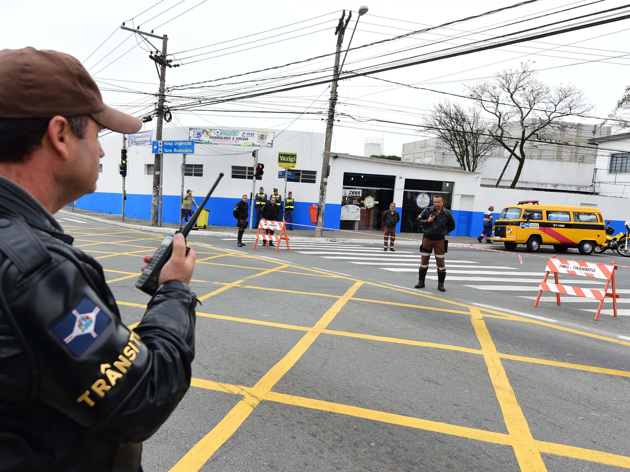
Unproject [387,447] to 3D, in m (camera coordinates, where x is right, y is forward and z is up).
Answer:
(0.51, 2.97, -1.51)

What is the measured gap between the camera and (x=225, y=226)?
2266 cm

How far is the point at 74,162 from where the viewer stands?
1118mm

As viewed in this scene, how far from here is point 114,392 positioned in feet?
3.11

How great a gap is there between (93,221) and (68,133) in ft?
81.5

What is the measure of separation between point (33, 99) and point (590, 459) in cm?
389

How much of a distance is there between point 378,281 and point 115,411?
8.82 meters

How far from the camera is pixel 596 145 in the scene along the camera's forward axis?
129 ft

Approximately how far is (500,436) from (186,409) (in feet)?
8.11

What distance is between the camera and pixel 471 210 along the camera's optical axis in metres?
26.0

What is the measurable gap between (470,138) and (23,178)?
134 feet

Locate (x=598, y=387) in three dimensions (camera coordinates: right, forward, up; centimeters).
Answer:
(290, 436, -155)

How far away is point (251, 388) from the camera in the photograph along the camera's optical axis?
3.73 metres

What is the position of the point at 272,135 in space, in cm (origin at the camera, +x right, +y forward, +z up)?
(-217, 2096, 512)

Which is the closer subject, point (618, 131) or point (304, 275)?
point (304, 275)

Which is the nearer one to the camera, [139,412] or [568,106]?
[139,412]

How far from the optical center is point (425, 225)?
896 centimetres

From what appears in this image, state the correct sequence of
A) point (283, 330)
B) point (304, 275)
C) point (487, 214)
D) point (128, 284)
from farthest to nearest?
1. point (487, 214)
2. point (304, 275)
3. point (128, 284)
4. point (283, 330)

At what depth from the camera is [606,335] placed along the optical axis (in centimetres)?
647

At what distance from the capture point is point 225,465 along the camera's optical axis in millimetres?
2640

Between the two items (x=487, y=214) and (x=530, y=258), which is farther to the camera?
(x=487, y=214)

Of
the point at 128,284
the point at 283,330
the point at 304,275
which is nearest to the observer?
the point at 283,330

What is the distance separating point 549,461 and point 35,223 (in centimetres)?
347
